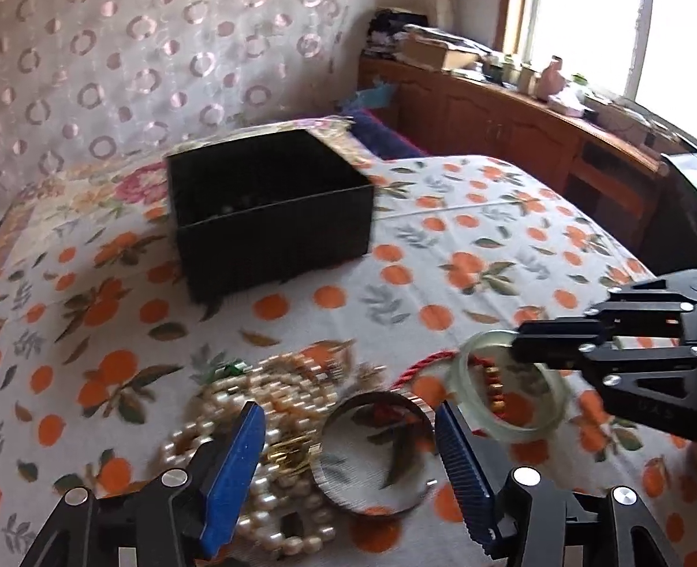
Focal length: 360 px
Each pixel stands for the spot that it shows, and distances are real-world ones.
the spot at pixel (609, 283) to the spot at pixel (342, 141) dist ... 1095 millimeters
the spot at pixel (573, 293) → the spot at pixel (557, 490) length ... 228 millimeters
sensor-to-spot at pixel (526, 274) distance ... 253 millimeters
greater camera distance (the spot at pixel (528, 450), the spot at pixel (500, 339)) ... The spot at pixel (500, 339)
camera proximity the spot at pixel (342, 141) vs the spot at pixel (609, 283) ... The spot at pixel (609, 283)
